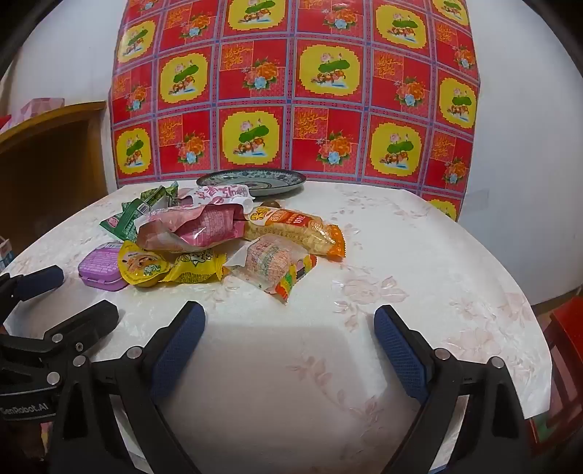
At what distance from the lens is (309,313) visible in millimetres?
123

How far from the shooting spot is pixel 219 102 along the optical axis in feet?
1.17

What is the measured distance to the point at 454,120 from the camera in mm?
333

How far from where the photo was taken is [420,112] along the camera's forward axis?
341mm

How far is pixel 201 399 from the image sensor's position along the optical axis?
7.3cm

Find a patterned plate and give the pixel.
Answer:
(251,180)

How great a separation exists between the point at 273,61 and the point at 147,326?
1.463 ft

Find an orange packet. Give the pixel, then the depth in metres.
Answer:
(294, 226), 0.179 metres

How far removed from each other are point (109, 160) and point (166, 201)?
412 mm

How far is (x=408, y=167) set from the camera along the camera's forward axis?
0.40 meters

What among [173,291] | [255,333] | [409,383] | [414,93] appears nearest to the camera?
[409,383]

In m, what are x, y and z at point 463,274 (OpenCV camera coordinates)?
(0.147, 0.025, 0.150)

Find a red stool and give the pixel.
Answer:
(564, 327)

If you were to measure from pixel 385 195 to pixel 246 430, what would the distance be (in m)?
0.35

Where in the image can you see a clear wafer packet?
(270, 266)

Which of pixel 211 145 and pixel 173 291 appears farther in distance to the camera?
pixel 211 145

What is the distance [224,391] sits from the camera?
0.08m

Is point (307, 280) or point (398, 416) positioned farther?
point (307, 280)

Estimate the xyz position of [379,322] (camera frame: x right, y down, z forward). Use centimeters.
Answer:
(4.5, 4.0, 10.4)

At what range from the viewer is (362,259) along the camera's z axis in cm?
17.4

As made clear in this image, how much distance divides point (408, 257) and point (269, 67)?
0.40 meters

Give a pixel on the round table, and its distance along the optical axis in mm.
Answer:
[419,277], 150 mm

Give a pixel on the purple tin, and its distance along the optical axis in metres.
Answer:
(100, 268), 0.118 metres
